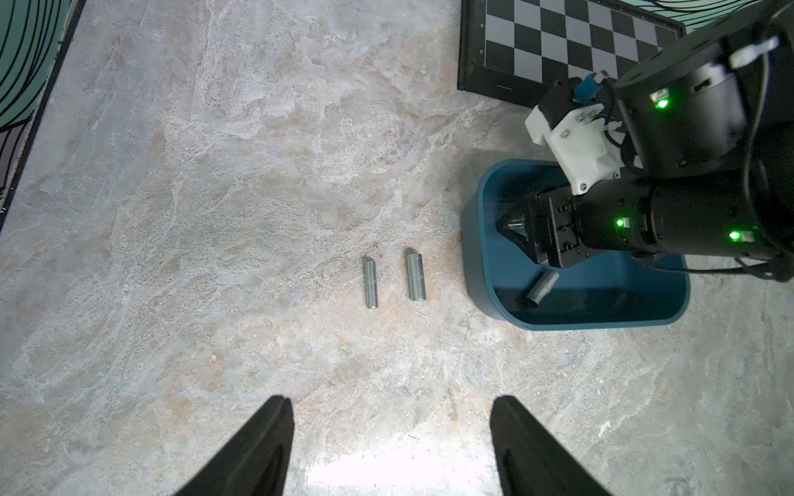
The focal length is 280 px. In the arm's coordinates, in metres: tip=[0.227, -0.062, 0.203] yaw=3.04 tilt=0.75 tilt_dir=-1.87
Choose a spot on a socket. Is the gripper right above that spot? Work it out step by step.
Socket: pixel (542, 289)
Where the gripper would land: (357, 357)
Gap right in the picture ≈ 0.209 m
Gap up in the picture ≈ 0.069 m
Picture right, in the arm's axes = (cos(yaw), sin(yaw)) = (cos(3.04), sin(3.04)) = (-0.995, 0.101)
Picture up, in the arm's axes = (-sin(yaw), cos(yaw)) = (-0.101, -0.995)
Move = gap right × picture right + gap up × picture up = 0.209 × (-0.995, 0.101) + 0.069 × (-0.101, -0.995) = (-0.215, -0.048) m
Goal = tip + move = (0.227, -0.062) + (-0.215, -0.048) = (0.012, -0.110) m
Distance to move = √((-0.215)² + (-0.048)²) = 0.220 m
Lined up (within 0.02 m)? 0.220 ≥ 0.02, so no
